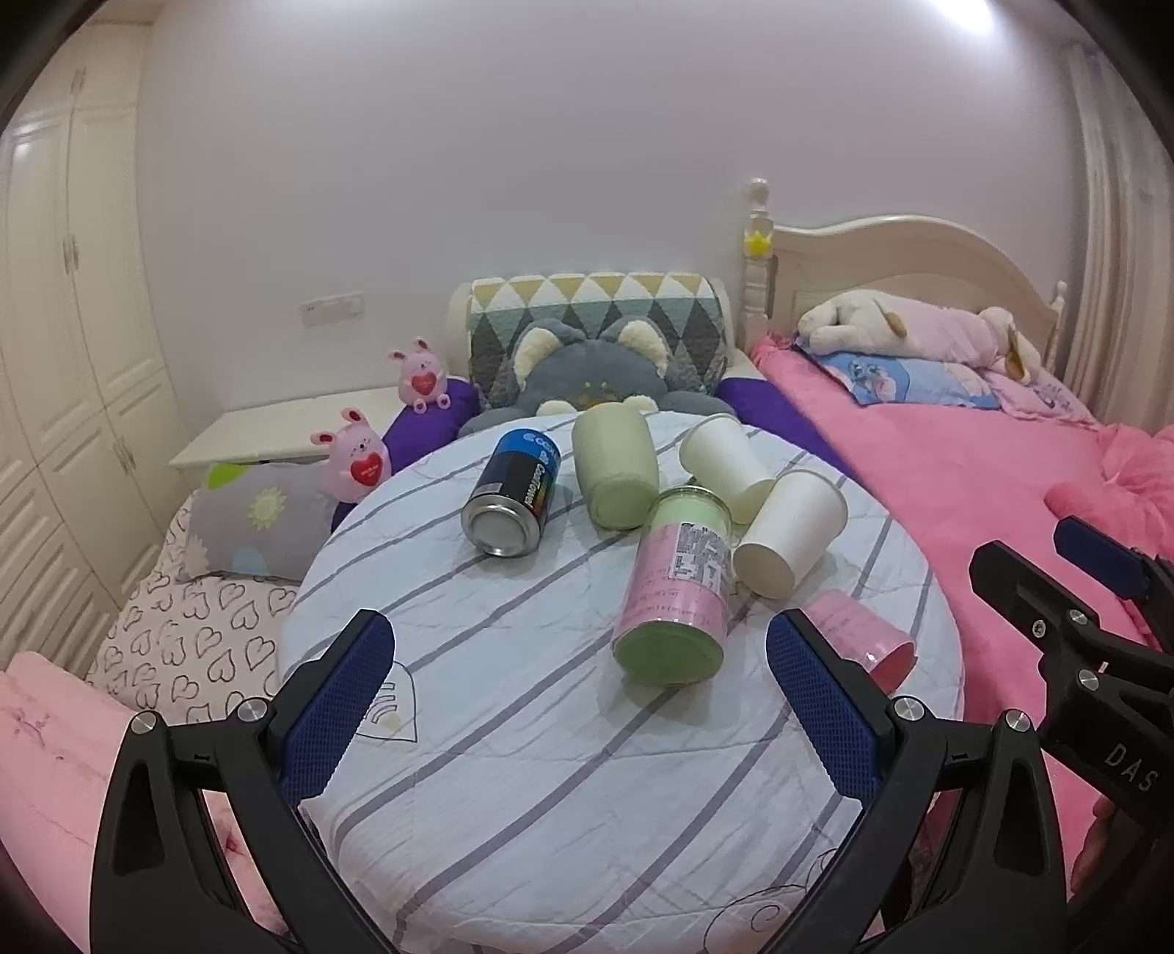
Q1. width of the green cup at <617, 468>?
(a) 0.134 m
(b) 0.070 m
A1. b

Q2. What gripper opening do I need for the blue-black can at <503, 518>?
(a) 0.041 m
(b) 0.028 m
(c) 0.060 m
(d) 0.087 m
A2. c

Q3. Let me know the depth of the blue-black can at <503, 518>.
(a) 0.193 m
(b) 0.337 m
(c) 0.063 m
(d) 0.111 m
A3. b

